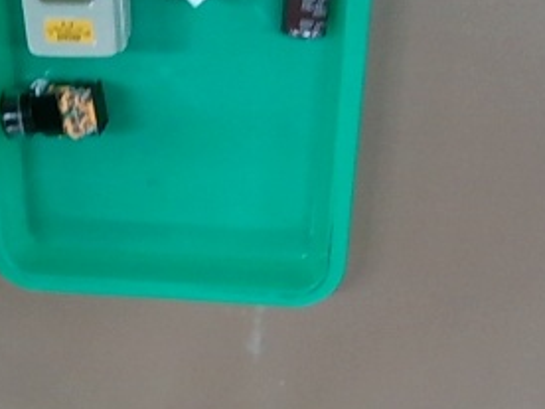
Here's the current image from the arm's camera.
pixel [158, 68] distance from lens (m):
0.519
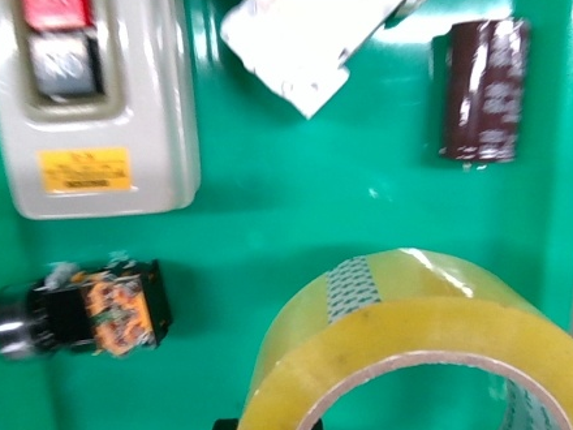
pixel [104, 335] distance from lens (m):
0.212
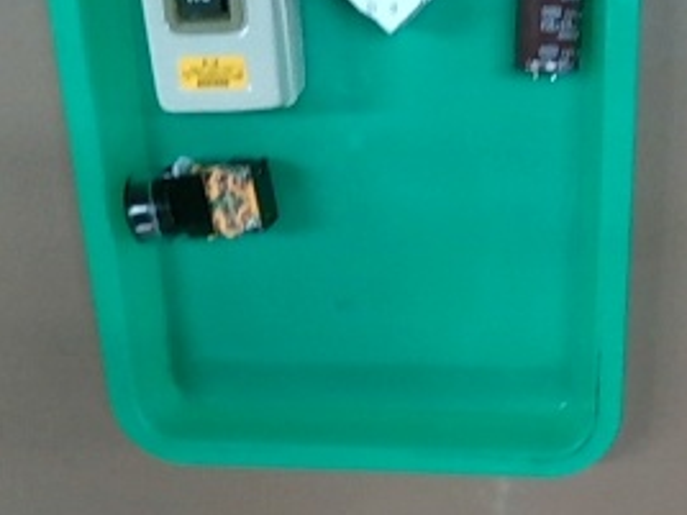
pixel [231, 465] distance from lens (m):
0.533
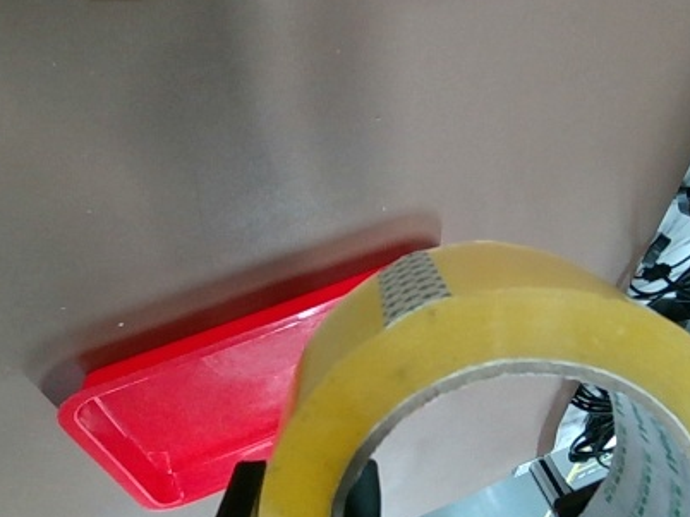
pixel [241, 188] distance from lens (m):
0.443
